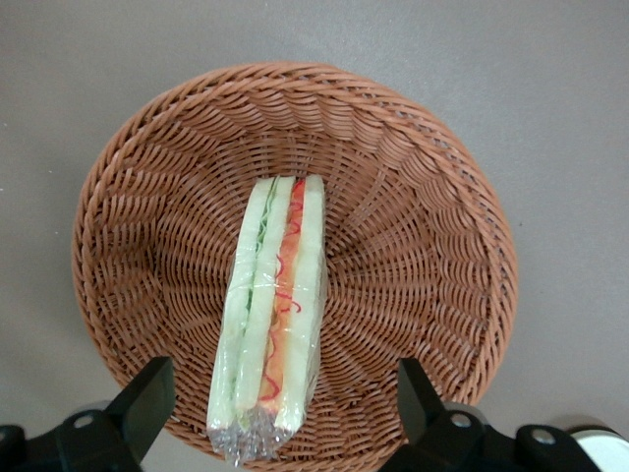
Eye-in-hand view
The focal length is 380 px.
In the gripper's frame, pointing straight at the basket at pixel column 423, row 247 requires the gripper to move up.
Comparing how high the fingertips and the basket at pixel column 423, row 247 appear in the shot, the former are lower.
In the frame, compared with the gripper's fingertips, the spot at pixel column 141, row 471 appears lower.
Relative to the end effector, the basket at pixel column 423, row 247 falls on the right.
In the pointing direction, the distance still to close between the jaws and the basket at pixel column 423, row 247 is 11.2 centimeters.
